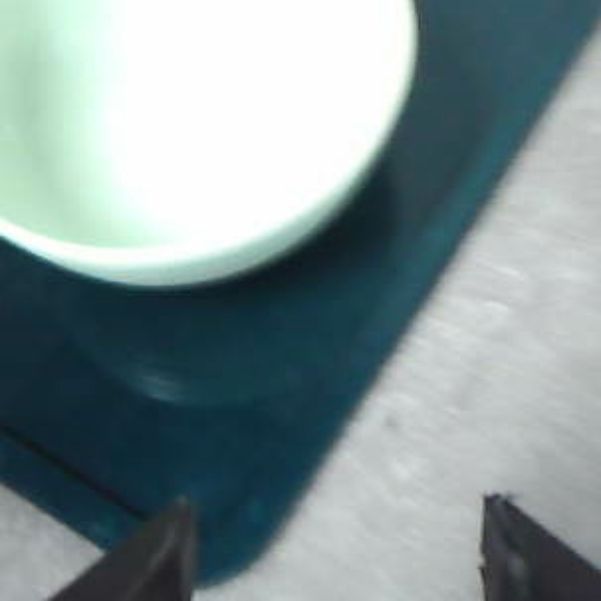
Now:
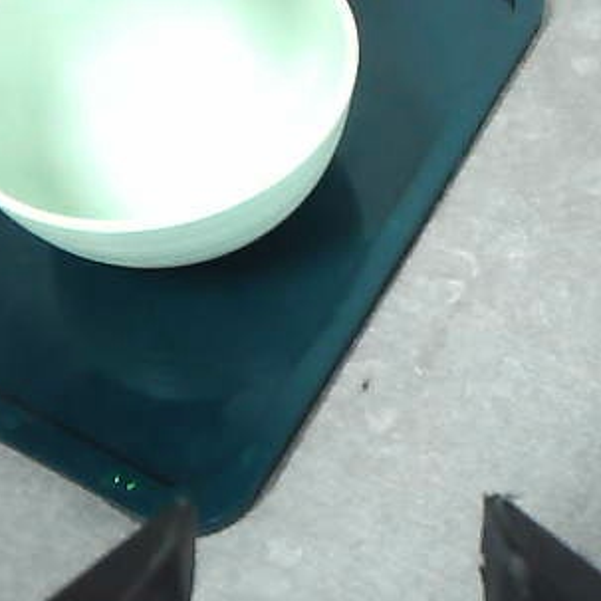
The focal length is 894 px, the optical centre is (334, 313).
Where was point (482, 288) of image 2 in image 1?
[529, 314]
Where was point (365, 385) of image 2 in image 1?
[390, 423]
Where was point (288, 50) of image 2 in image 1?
[321, 23]
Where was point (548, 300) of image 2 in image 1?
out of view
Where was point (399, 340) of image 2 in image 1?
[432, 372]
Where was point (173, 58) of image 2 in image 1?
[186, 19]
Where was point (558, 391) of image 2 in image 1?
out of view
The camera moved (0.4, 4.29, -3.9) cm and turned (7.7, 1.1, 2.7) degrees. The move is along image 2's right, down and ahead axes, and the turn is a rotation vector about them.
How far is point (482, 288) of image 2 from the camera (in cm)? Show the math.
Same point in image 1: (529, 314)
Lens distortion: small
With the camera's turn undone = (529, 314) rotated by (-7.7, -1.1, -2.7) degrees = (515, 426)
Disparity in y = 426 - 288 = 138 px
Pixels from centre = 426 - 313 = 113 px
Depth = (focal length * move down - pixels from centre * move ahead) / disparity = (894 * 4.29 - 113 * (-3.9)) / 138 = (3835.26 - (-440.7)) / 138 = 4275.96 / 138 = 31.0 cm
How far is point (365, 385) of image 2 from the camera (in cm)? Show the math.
Same point in image 1: (390, 423)
Lens distortion: small
With the camera's turn undone = (390, 423) rotated by (-7.7, -1.1, -2.7) degrees = (382, 545)
Disparity in y = 545 - 385 = 160 px
Pixels from centre = 545 - 313 = 232 px
Depth = (focal length * move down - pixels from centre * move ahead) / disparity = (894 * 4.29 - 232 * (-3.9)) / 160 = (3835.26 - (-904.8)) / 160 = 4740.06 / 160 = 29.6 cm
